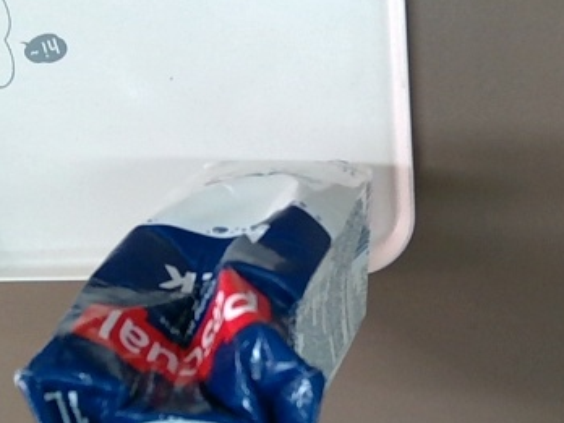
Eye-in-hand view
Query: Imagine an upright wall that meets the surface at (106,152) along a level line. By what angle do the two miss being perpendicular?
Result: 0°
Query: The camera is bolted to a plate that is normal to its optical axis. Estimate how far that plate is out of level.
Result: 21°
